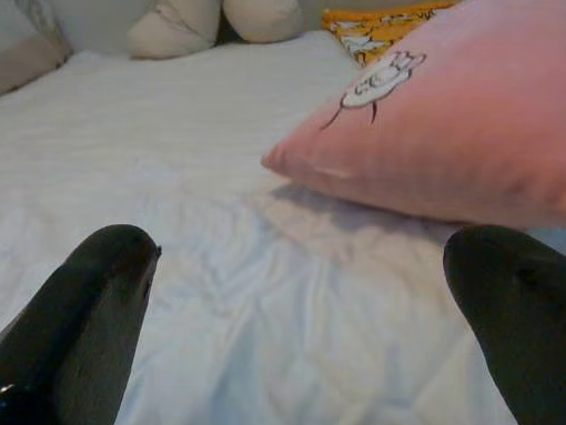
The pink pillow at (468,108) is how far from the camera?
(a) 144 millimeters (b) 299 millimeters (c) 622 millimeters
(b) 299 millimeters
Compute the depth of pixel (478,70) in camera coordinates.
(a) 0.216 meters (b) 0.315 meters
(b) 0.315 meters
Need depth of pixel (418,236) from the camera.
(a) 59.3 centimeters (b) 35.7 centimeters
(b) 35.7 centimeters
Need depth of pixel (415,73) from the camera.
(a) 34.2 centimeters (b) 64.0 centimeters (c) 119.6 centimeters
(a) 34.2 centimeters
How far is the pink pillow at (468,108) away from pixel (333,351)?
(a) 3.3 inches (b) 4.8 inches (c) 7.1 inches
(c) 7.1 inches
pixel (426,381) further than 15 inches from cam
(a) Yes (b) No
(b) No
